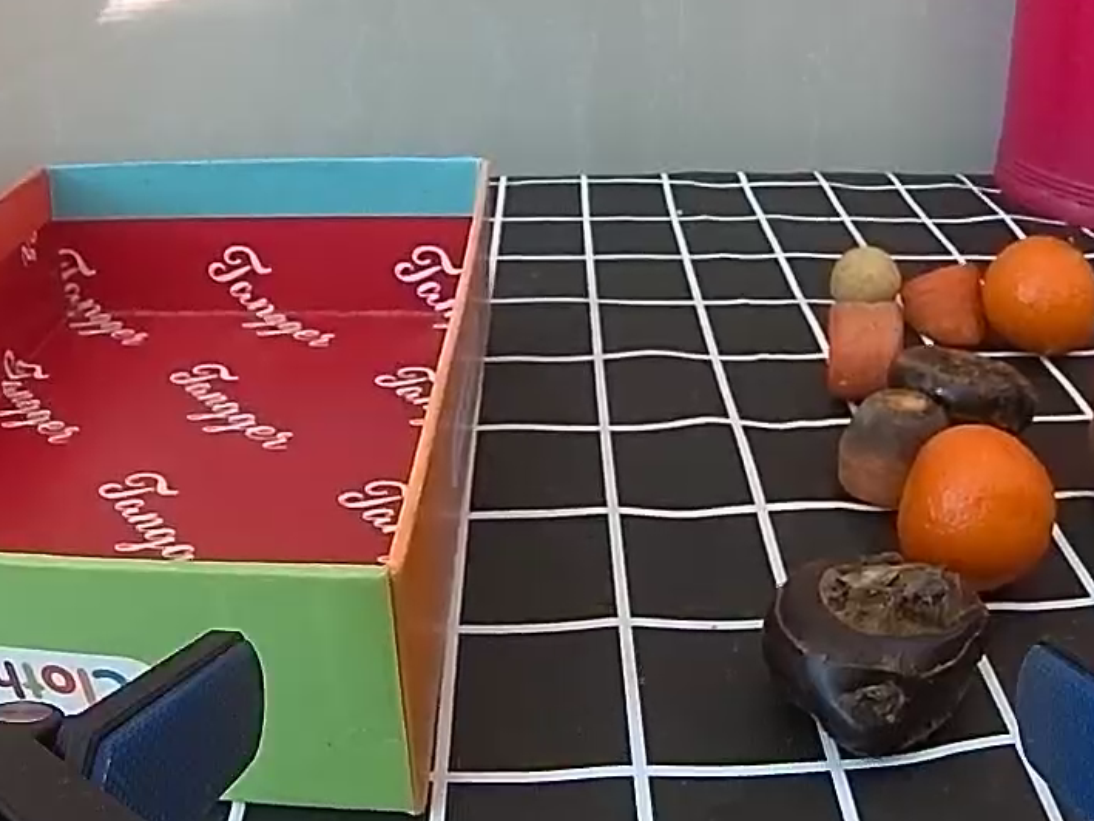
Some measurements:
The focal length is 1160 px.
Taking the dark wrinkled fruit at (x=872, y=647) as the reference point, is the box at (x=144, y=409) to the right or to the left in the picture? Left.
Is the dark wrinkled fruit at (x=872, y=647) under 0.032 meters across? No.
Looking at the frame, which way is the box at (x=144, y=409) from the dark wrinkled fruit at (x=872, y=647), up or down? Up.
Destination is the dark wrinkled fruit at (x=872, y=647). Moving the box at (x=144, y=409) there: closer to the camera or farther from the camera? Closer.
